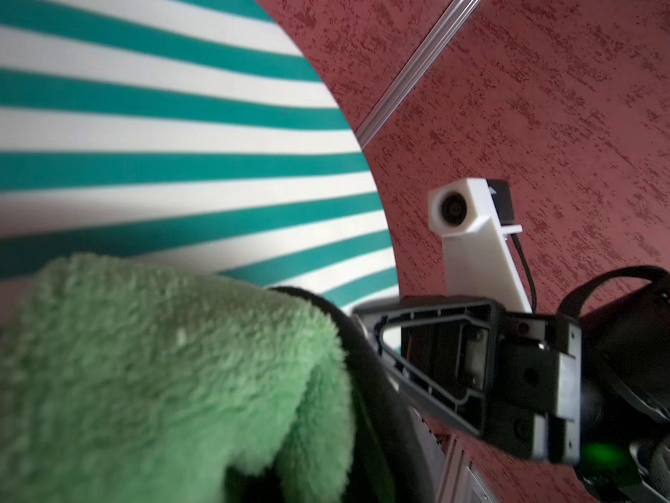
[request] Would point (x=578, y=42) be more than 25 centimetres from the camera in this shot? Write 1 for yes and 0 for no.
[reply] 1
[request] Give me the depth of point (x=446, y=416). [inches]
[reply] approx. 5.6 inches
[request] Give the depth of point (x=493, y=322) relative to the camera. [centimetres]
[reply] approx. 15.8 centimetres
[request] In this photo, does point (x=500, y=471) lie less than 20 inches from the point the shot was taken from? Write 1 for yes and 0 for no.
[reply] 0
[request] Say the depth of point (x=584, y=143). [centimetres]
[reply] approx. 57.1 centimetres
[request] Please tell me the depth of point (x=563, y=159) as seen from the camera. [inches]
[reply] approx. 23.2 inches
